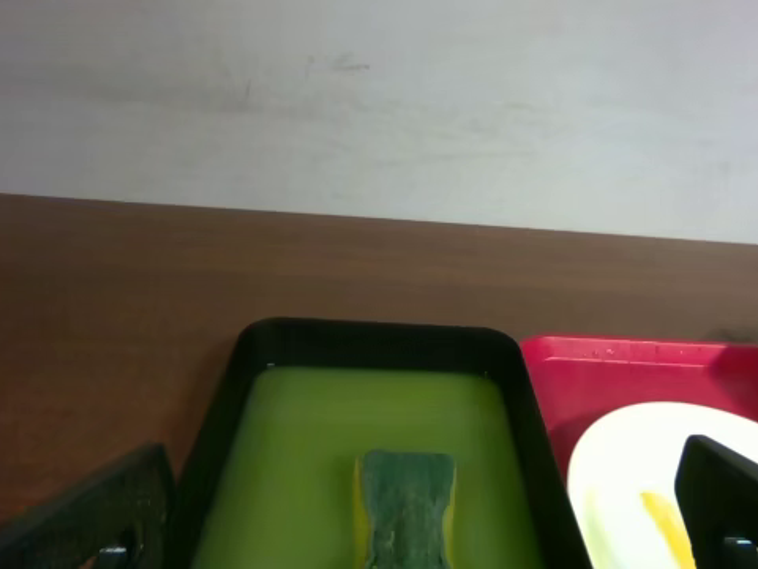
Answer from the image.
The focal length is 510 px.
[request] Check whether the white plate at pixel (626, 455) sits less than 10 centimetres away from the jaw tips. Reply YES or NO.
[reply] NO.
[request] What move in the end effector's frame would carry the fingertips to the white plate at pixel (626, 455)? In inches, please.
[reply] Right 4.8 inches, down 6.4 inches and forward 6.6 inches.
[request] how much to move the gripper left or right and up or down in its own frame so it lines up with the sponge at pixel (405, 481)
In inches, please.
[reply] Left 0.5 inches and down 5.2 inches.
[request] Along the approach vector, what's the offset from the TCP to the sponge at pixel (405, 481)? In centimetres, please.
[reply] About 11.9 centimetres.
